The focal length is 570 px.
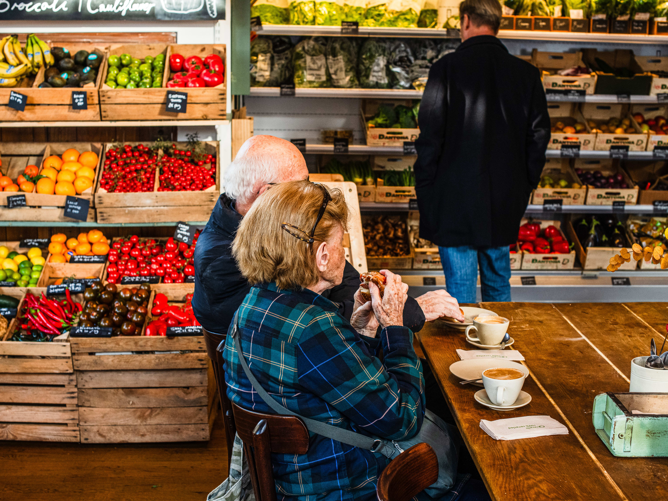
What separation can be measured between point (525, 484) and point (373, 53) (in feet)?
13.1

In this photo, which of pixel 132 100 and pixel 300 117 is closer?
pixel 132 100

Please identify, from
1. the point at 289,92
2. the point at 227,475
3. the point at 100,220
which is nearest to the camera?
the point at 227,475

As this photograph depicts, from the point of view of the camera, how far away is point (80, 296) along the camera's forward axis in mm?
3248

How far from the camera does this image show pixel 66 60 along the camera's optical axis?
3.32 metres

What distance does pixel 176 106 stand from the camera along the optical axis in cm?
312

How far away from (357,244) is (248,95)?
1804mm

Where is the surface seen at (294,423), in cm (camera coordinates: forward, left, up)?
(117, 8, -36)

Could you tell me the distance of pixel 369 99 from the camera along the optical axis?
479cm

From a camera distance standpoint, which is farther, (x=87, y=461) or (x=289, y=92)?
(x=289, y=92)

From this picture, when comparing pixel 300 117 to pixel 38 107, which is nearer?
pixel 38 107

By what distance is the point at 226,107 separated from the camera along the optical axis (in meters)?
3.21

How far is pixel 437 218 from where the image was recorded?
321cm

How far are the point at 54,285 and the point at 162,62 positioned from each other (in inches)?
57.3

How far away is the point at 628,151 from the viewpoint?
182 inches

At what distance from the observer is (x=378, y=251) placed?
463cm

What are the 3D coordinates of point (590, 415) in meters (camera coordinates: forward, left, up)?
(1.38, -0.62, -0.40)

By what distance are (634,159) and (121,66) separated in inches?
165

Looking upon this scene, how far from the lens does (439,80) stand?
3057mm

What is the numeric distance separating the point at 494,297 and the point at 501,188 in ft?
2.11

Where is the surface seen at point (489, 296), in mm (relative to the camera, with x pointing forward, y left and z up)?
(3330, -913, -269)

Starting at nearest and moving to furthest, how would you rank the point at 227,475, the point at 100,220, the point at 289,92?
1. the point at 227,475
2. the point at 100,220
3. the point at 289,92

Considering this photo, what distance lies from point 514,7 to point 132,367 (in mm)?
3885
